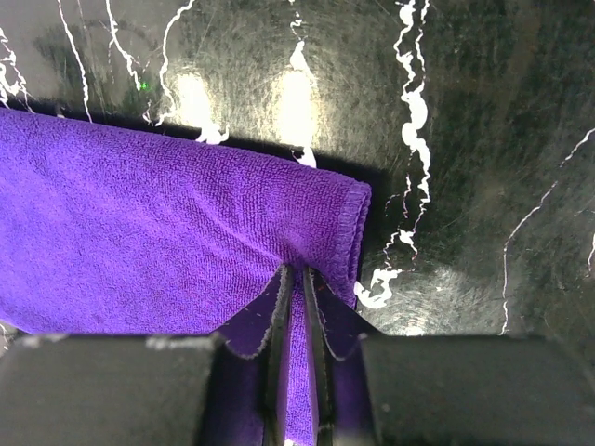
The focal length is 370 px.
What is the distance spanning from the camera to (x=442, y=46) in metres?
0.103

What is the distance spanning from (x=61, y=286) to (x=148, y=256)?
7.9 centimetres

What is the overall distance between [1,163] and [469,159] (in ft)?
0.651

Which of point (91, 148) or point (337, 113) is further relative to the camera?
point (91, 148)

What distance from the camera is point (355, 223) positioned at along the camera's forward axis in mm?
119

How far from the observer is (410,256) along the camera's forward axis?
0.447 feet

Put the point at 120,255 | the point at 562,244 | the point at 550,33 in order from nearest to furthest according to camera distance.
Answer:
the point at 550,33
the point at 562,244
the point at 120,255

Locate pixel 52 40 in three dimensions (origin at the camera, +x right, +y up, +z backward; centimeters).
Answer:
(-10.5, 7.9, -15.2)

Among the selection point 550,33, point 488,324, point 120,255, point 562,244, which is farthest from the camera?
point 120,255

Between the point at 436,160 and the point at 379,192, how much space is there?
2.2cm

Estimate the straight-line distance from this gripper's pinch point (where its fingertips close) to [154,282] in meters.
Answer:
0.074

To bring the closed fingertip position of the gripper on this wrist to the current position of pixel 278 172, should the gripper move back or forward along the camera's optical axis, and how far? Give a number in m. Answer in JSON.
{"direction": "back", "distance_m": 0.023}

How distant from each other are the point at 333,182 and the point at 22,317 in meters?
0.235

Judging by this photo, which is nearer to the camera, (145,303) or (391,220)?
(391,220)

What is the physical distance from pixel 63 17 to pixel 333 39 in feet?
0.371

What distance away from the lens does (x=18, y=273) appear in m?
0.216

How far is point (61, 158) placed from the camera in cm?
15.1

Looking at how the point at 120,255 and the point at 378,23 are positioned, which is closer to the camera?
the point at 378,23

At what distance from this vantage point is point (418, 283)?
140mm

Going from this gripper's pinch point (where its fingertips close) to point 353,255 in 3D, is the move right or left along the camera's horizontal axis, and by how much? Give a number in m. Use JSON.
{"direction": "right", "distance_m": 0.020}

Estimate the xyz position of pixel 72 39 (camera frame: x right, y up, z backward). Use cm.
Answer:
(-9.4, 7.7, -14.8)

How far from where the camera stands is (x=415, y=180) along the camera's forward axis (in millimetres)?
123

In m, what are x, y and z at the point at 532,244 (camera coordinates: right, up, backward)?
(0.076, -0.006, -0.118)

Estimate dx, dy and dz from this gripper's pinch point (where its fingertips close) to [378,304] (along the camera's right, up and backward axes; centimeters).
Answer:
(3.4, -1.3, -0.2)

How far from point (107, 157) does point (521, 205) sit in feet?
0.497

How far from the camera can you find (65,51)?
5.98 inches

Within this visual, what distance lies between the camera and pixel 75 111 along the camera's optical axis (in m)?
0.165
